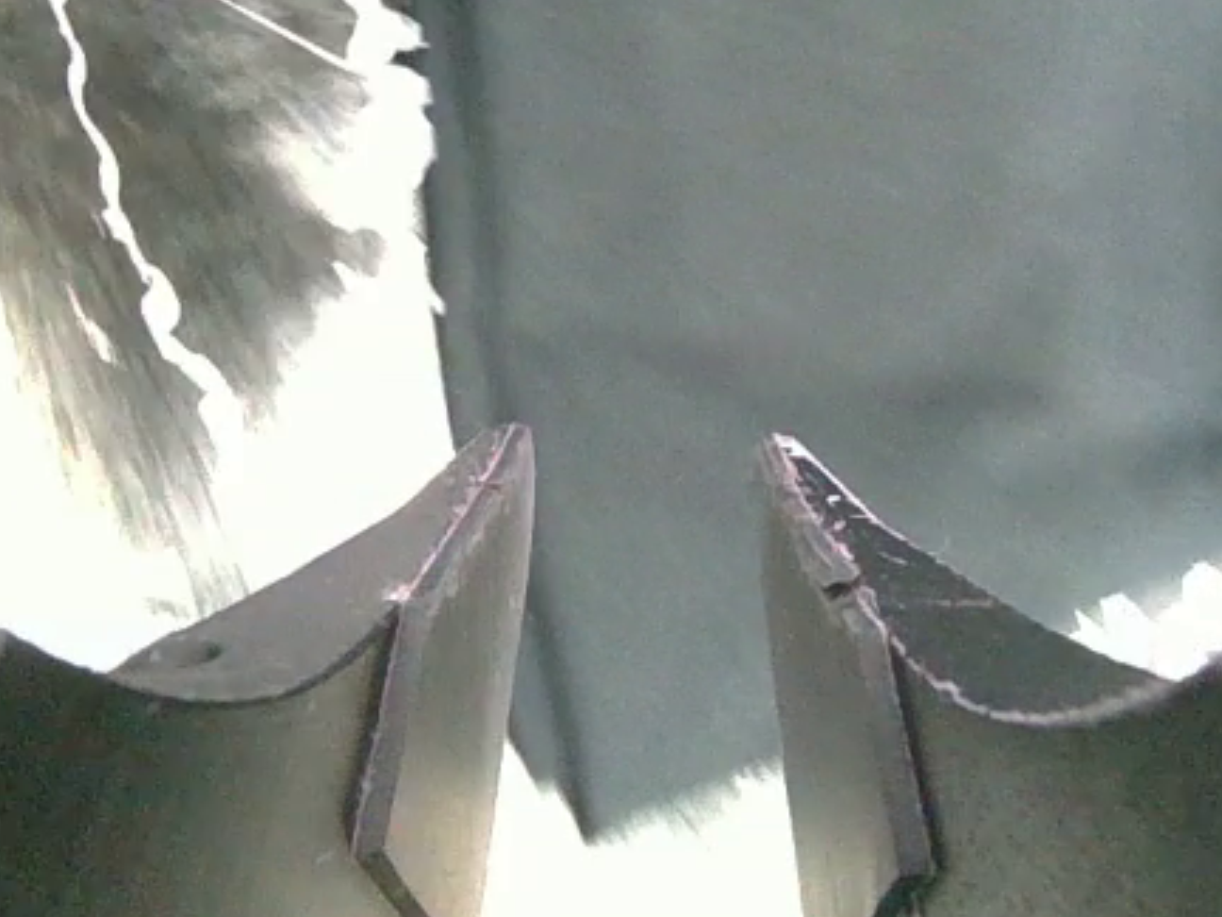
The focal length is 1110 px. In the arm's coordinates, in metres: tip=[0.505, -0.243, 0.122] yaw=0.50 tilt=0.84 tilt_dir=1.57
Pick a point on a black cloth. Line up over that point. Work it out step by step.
Black cloth: pixel (886, 140)
Going straight down, the gripper lands at: (421, 335)
Offset right in the picture ≈ 0.123 m
Offset up in the picture ≈ 0.043 m
Picture right, in the arm's axes = (cos(yaw), sin(yaw)) = (cos(0.50), sin(0.50)) = (0.878, 0.479)
Picture up, in the arm's axes = (-sin(yaw), cos(yaw)) = (-0.479, 0.878)
Move = offset right × picture right + offset up × picture up = 0.123 × (0.878, 0.479) + 0.043 × (-0.479, 0.878) = (0.087, 0.097) m
Goal = tip + move = (0.505, -0.243) + (0.087, 0.097) = (0.592, -0.146) m
Distance to move = √(0.087² + 0.097²) = 0.130 m
Lined up already (within 0.02 m)? 0.130 ≥ 0.02, so no
